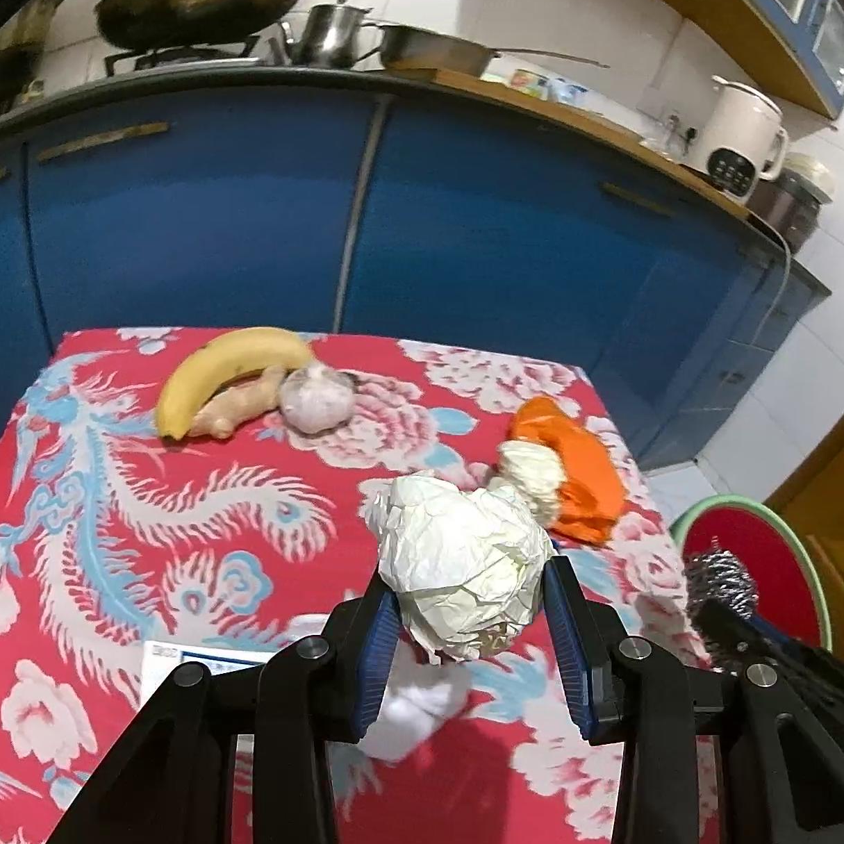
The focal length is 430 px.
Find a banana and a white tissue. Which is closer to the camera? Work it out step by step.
Banana: at (246, 351), depth ≈ 28.9 cm
White tissue: at (462, 561), depth ≈ 10.0 cm
Depths: 10.0 < 28.9
Closer to the camera: white tissue
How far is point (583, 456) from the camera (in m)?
0.31
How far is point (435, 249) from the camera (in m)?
0.47
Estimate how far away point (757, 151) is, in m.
0.58
